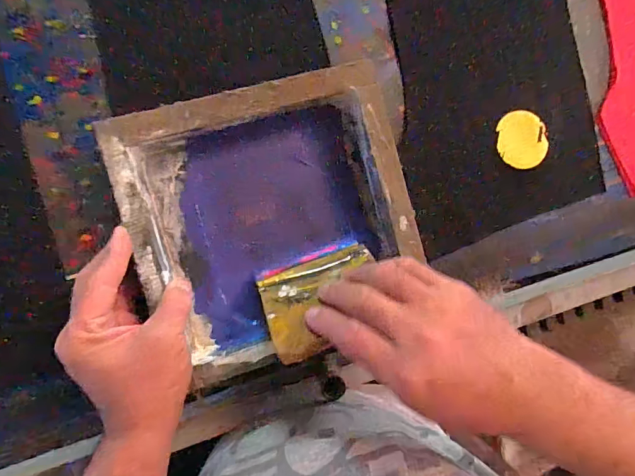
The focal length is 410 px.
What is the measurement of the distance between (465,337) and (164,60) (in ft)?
1.181

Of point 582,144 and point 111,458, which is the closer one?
point 111,458

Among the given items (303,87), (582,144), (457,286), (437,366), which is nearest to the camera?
(437,366)

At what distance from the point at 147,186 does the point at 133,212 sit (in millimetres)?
49

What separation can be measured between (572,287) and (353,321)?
325 millimetres

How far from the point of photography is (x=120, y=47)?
1.267ft

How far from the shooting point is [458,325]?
10.43 inches

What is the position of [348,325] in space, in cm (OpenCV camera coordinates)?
(2.2, 6.0, 28.6)

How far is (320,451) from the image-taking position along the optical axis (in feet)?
1.039

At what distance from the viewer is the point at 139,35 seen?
39.0 cm

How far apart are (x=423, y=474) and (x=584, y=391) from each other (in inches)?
4.76

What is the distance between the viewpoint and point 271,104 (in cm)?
36.2

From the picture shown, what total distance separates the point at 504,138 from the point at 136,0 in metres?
0.387

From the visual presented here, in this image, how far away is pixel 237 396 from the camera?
1.231ft

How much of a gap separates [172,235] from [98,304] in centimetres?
9.5

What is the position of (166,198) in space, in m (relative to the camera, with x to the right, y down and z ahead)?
(-0.139, -0.036, 0.382)

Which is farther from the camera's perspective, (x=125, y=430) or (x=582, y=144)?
(x=582, y=144)

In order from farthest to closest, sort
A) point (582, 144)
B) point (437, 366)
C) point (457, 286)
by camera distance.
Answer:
point (582, 144)
point (457, 286)
point (437, 366)

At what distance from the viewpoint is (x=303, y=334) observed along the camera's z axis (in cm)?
31.2

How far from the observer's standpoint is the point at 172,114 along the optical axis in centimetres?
33.7

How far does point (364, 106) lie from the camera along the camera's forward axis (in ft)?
1.192

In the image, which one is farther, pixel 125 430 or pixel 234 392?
pixel 234 392

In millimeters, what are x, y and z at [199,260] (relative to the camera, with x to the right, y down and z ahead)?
(-112, 21, 391)
